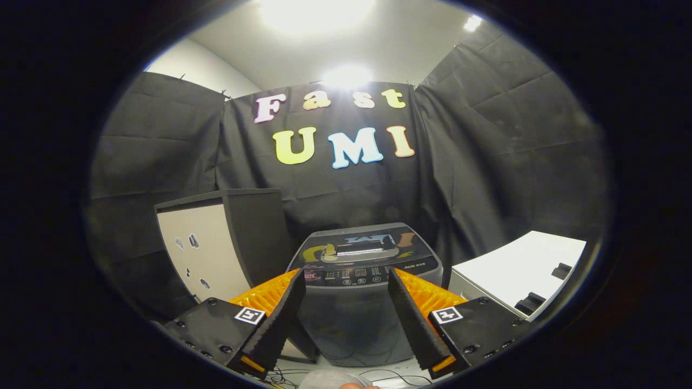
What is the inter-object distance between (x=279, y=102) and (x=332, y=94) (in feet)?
1.493

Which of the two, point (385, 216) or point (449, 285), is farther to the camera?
point (385, 216)

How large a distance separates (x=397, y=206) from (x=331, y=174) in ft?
1.670

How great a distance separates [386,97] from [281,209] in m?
1.384

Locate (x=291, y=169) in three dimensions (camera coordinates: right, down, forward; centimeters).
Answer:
(-40.2, -25.6, 114.6)

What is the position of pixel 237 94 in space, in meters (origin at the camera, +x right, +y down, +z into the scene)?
(-1.481, -1.631, 1.531)

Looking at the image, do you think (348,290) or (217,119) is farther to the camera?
(217,119)

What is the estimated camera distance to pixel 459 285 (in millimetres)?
399

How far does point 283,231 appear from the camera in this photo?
572mm

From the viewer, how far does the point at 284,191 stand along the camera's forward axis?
1122 mm

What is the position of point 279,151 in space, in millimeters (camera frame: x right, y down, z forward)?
(-499, -412, 1145)

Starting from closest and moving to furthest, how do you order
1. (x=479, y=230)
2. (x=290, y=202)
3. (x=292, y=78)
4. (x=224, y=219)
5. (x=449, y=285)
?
(x=224, y=219) < (x=449, y=285) < (x=479, y=230) < (x=290, y=202) < (x=292, y=78)

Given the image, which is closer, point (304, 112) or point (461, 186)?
point (461, 186)

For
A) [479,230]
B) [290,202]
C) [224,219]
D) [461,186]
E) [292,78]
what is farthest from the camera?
[292,78]

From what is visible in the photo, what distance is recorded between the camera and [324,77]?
7.558 ft

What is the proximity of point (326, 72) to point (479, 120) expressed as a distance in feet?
8.789

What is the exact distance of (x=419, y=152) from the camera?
121.7cm

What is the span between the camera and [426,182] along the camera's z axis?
1188 mm

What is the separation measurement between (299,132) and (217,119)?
2.474ft

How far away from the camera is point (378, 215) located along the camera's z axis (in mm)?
1148

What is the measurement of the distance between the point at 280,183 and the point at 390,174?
2.444 feet

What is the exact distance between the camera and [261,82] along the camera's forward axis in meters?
1.987

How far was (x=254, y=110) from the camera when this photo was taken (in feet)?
3.655
